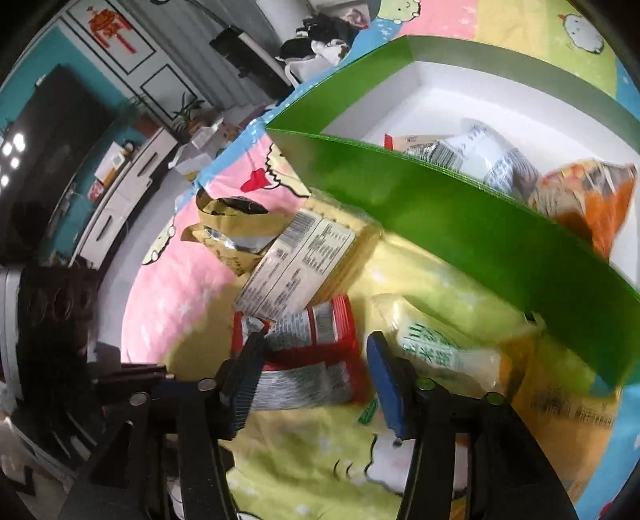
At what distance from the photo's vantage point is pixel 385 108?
0.185 m

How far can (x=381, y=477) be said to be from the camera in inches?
3.65

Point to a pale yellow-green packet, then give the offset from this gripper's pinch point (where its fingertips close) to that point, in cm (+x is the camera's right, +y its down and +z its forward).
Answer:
(435, 344), offset (5.1, -0.5, -3.1)

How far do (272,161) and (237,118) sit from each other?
169.2 centimetres

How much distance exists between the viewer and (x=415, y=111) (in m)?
0.188

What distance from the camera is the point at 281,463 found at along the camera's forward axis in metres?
0.113

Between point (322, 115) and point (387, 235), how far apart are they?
0.099 meters

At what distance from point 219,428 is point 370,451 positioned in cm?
8.3

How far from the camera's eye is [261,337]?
114 millimetres

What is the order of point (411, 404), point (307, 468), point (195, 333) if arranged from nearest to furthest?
point (411, 404)
point (307, 468)
point (195, 333)

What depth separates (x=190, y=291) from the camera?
0.201 m

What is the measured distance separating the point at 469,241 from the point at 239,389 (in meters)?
0.111

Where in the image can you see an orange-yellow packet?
(559, 400)

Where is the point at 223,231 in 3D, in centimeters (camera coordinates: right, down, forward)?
(-6.1, -2.7, 14.9)

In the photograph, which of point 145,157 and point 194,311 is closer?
point 194,311

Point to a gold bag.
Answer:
(232,236)

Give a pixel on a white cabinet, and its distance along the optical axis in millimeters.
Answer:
(120, 188), 1310 millimeters

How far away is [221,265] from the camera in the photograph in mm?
199

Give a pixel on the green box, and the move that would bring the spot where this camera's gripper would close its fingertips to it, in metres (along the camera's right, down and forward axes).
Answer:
[459, 224], offset (0.059, -0.057, -0.038)

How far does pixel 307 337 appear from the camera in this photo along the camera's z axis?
12.7cm

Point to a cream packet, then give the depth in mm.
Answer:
(304, 264), 146 mm

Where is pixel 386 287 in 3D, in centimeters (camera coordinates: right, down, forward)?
(3.9, 0.8, 13.9)

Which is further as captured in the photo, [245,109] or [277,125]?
[245,109]
